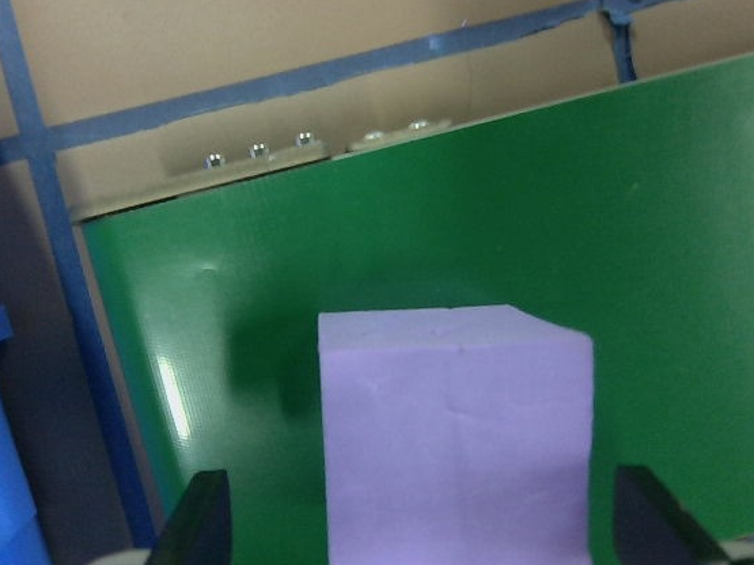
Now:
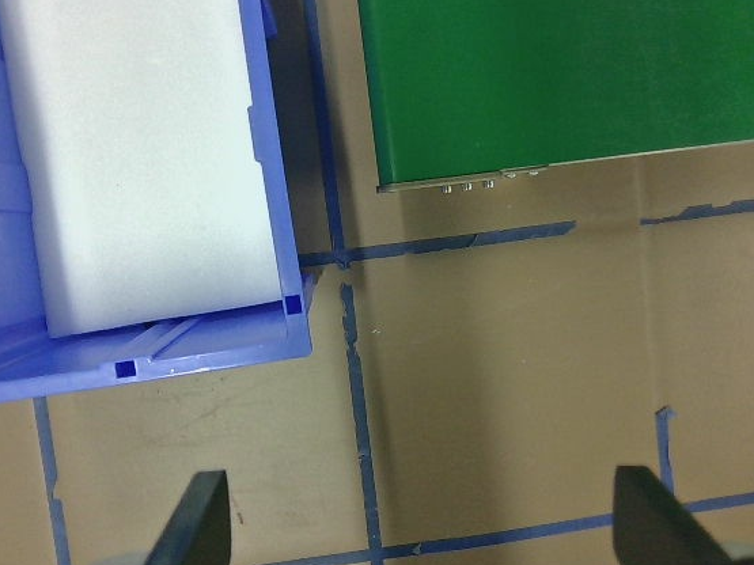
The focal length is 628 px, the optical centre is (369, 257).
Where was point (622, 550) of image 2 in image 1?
on the gripper
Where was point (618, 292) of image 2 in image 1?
out of view
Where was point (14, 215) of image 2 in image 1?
out of view
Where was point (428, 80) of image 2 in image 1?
[268, 472]
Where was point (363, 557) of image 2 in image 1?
out of view
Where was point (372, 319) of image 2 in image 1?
out of view
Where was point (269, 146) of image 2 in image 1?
out of view
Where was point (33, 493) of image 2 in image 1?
out of view
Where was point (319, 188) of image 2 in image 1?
out of view
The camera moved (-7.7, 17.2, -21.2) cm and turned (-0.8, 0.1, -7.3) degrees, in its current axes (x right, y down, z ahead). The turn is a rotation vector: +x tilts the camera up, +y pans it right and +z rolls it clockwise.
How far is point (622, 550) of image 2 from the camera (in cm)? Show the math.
In image 1: it moves with the camera, so can't triangulate
Depth by eye ≈ 13.6 cm
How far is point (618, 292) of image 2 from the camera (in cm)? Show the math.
In image 1: out of view, so can't triangulate
Depth by eye ≈ 48.5 cm
